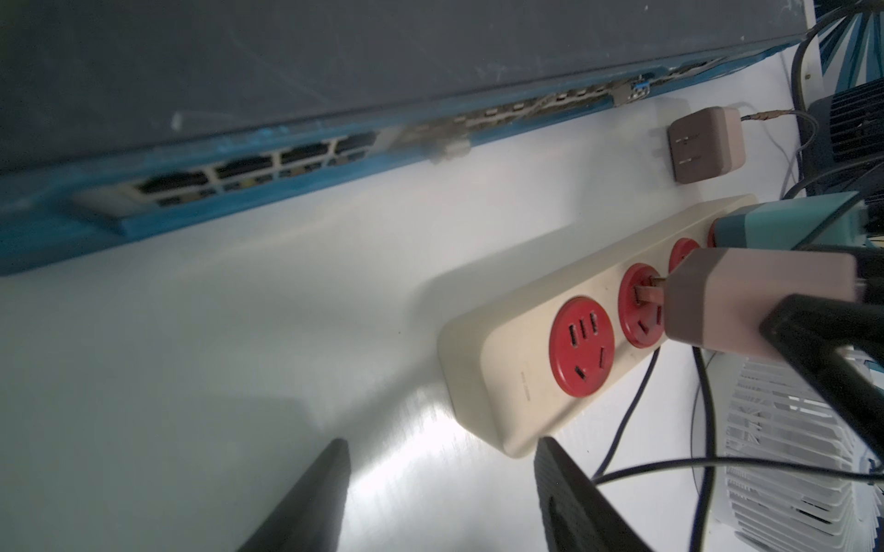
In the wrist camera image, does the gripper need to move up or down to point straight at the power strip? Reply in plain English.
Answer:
Up, as the camera sees it.
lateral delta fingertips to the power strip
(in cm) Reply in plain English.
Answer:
Maybe 3.3 cm to the right.
